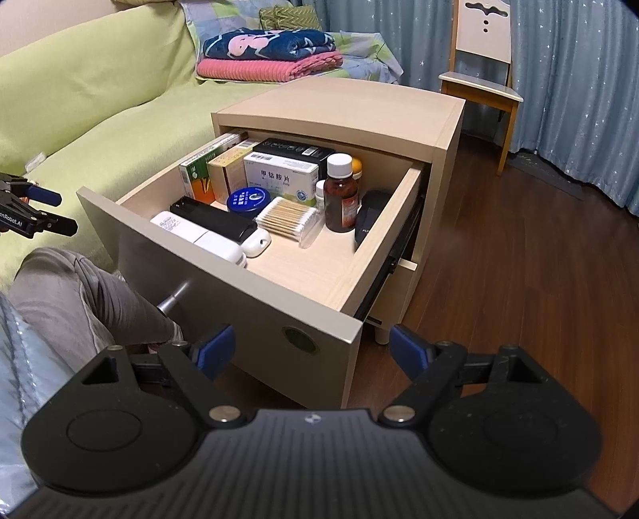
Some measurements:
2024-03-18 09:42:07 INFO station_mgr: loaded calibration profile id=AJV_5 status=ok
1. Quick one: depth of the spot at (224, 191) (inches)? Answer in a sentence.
It's about 16.9 inches away.
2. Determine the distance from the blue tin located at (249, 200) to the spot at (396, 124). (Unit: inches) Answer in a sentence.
It comes to 8.9 inches.
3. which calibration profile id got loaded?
AJV_5
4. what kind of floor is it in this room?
dark brown wood-look flooring
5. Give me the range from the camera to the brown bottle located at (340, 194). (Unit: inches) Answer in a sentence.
That's 13.7 inches.
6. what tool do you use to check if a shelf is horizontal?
a spirit level
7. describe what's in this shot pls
An open drawer in a light wood cabinet holds boxes, bottles and cotton swabs, with a green sofa, folded towels and a white chair behind it and black gripper parts in the foreground.
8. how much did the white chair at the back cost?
Can't tell the price from a photo.
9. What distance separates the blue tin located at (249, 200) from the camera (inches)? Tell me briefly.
Depth: 16.3 inches.
